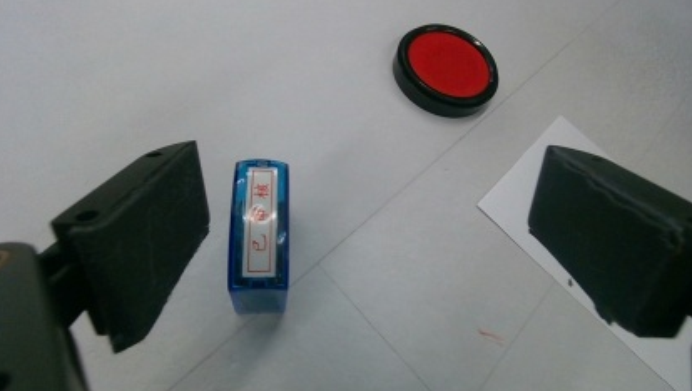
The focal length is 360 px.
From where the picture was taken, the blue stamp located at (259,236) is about 11.7 cm away.
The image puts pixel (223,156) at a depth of 18.5 cm.
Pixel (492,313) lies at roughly 17.8 cm from the camera.
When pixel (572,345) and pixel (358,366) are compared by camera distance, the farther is pixel (572,345).
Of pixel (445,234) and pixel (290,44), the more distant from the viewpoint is pixel (290,44).
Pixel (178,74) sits 20.1 cm from the camera.
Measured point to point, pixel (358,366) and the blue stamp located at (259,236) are 7.9 cm apart.
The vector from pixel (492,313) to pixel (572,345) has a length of 4.4 cm.
